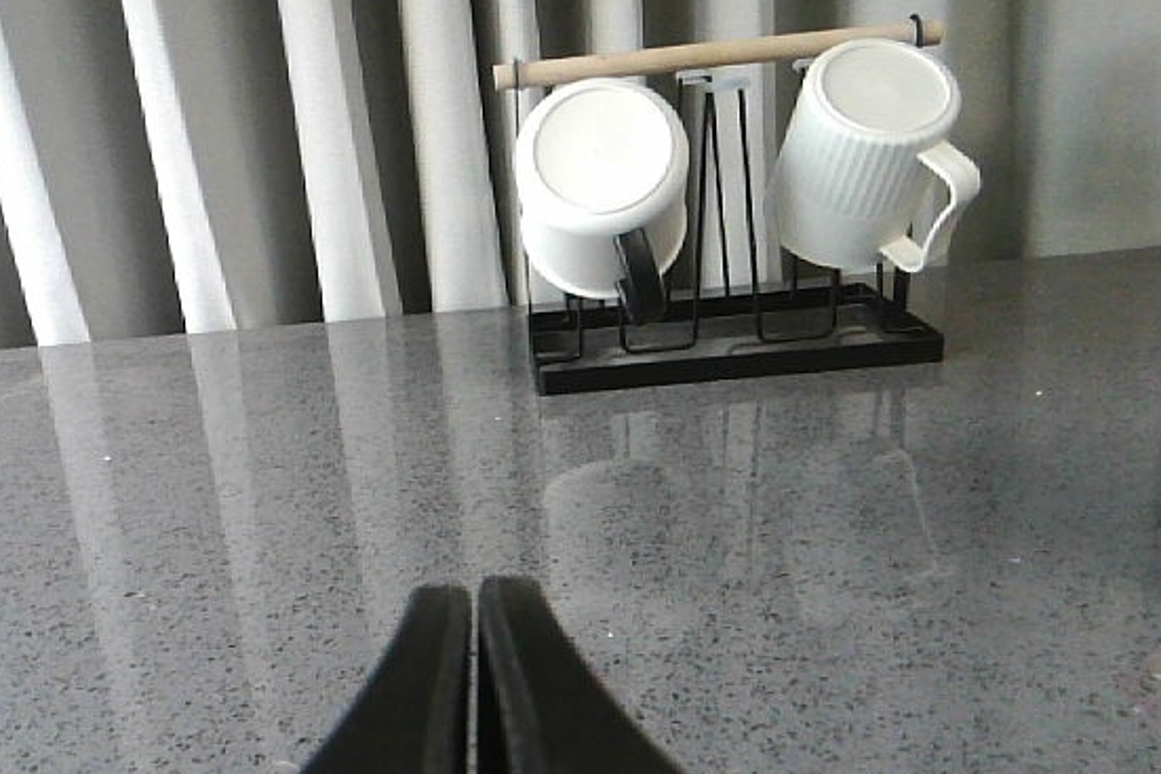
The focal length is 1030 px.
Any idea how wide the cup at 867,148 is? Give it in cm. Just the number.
9.8
